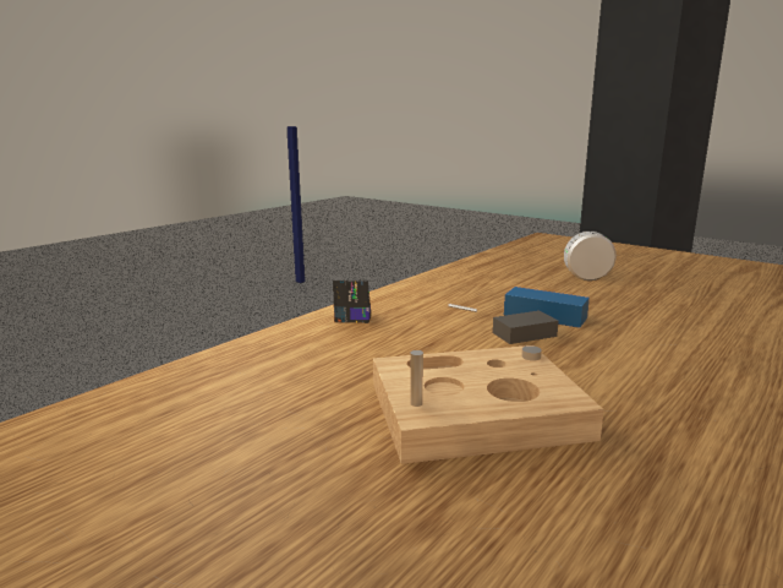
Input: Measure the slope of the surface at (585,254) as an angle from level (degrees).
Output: 90 degrees
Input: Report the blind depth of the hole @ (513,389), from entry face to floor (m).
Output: 0.02m
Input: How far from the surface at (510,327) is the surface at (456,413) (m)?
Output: 0.26m
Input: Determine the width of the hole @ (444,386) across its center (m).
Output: 0.04m
